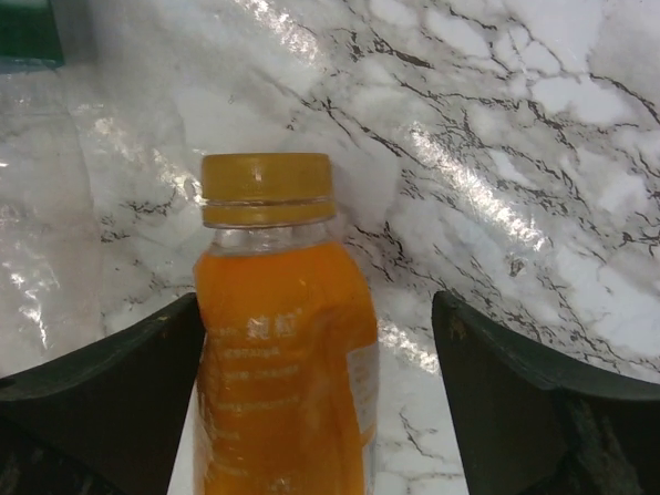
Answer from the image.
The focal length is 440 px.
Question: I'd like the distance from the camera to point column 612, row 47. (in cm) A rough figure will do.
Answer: approximately 14 centimetres

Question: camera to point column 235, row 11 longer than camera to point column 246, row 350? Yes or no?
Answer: yes

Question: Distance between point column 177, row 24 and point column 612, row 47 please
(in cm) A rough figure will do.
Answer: approximately 14 centimetres

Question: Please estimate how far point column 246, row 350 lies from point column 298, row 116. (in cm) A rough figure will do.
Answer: approximately 8 centimetres

